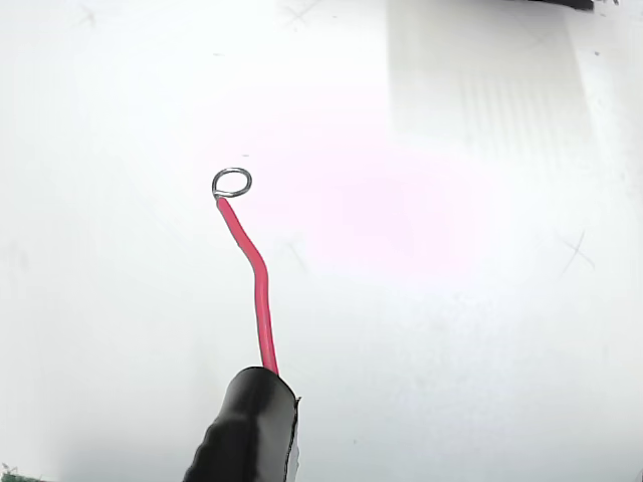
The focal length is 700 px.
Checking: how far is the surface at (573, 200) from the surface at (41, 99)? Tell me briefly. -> 0.244 m
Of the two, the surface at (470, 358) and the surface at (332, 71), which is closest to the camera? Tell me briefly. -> Looks like the surface at (470, 358).
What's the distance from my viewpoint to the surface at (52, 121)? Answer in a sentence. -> It's 0.289 m away.
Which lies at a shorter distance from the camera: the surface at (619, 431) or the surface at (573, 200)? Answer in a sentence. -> It's the surface at (619, 431).
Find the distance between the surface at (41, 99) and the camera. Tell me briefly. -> 0.295 m from the camera.
